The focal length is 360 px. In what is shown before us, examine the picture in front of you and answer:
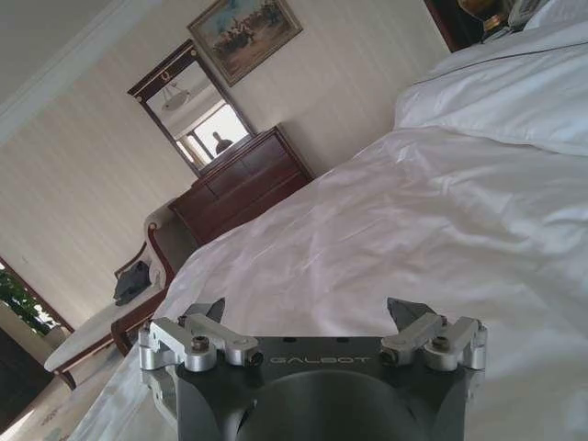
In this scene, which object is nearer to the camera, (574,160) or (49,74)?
(574,160)

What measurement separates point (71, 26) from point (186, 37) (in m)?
0.887

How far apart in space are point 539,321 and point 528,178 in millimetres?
263

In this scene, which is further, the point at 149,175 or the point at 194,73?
the point at 149,175

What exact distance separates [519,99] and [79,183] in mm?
3795

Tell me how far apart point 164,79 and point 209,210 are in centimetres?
122.3

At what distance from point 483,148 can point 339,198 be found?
36.6cm

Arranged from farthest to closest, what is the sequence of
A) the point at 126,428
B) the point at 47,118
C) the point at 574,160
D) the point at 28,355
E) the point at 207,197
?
1. the point at 28,355
2. the point at 47,118
3. the point at 207,197
4. the point at 126,428
5. the point at 574,160

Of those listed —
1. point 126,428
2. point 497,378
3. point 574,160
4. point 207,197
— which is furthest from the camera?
point 207,197

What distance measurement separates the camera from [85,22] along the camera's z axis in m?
2.943

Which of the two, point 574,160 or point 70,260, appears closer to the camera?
point 574,160

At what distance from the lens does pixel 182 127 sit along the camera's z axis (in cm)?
326.4

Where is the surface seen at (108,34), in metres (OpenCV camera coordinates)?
(-1.559, -1.633, 3.077)

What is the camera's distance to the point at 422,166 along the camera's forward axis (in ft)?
2.709

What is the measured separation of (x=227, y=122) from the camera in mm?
3243

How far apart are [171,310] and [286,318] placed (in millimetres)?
669

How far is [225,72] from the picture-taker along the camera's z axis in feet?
10.302

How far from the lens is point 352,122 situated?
10.631 feet

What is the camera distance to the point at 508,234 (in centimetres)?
46.1

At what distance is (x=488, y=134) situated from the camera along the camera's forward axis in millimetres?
723

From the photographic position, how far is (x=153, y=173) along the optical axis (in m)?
3.450

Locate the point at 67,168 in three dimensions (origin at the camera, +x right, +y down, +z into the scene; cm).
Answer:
(-215.1, -53.2, 346.1)

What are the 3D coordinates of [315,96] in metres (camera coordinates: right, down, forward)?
(0.232, -1.131, 3.184)
